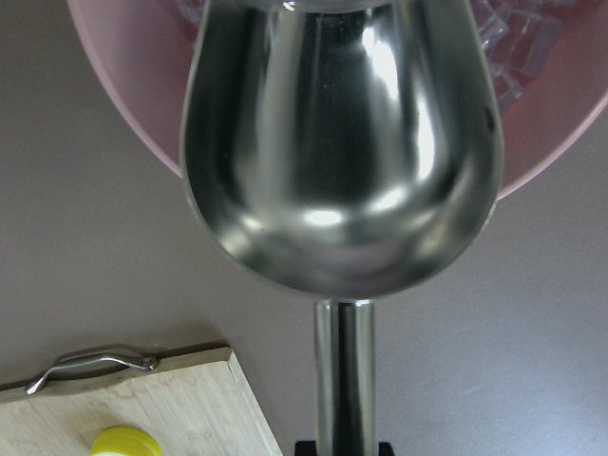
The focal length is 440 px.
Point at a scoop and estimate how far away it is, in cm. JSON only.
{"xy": [343, 135], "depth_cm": 12.2}
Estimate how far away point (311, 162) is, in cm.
12.3
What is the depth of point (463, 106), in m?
0.13
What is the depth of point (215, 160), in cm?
13.0
